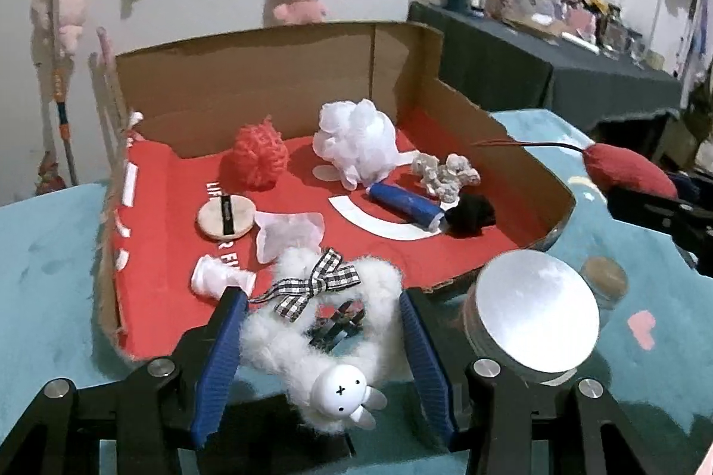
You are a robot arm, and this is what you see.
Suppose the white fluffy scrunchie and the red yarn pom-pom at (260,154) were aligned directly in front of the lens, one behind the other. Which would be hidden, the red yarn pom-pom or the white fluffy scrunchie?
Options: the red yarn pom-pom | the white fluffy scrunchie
the red yarn pom-pom

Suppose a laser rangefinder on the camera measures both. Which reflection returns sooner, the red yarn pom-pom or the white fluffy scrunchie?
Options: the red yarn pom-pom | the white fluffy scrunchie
the white fluffy scrunchie

